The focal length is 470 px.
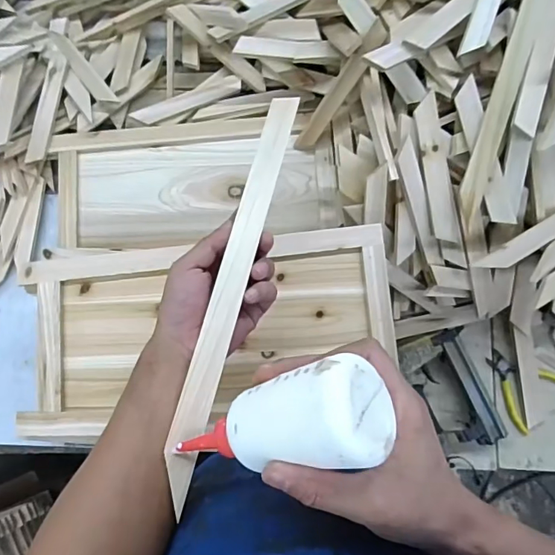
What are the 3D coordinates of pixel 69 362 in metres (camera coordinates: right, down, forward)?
(-0.252, 0.102, 0.537)

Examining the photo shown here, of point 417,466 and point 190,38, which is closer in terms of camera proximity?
point 417,466

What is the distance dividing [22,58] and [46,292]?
1.242ft

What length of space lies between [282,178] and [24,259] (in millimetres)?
423

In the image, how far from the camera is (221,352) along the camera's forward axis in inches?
15.44

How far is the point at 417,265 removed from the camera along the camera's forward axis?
0.704 meters

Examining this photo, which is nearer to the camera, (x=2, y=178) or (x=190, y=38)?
(x=2, y=178)

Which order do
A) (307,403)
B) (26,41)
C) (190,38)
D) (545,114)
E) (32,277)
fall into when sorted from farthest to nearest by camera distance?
(190,38) > (26,41) > (545,114) > (32,277) > (307,403)

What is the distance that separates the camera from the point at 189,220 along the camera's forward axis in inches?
28.25

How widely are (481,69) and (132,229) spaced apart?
1.718 ft

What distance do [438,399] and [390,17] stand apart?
0.540 metres

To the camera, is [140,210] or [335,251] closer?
[335,251]

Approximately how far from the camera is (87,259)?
1.904 ft

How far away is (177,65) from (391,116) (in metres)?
0.363

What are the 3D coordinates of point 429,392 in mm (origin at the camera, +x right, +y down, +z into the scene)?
(229, 177, 736)

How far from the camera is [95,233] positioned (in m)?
0.696

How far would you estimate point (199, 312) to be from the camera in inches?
15.82

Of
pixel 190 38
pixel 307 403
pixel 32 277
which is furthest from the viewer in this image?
pixel 190 38

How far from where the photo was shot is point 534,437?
723 mm

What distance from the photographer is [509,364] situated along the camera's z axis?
0.739 m

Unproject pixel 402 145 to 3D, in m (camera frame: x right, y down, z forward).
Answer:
(0.158, -0.168, 0.646)

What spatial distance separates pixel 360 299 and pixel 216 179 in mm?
298

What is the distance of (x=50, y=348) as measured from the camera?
1.737 ft
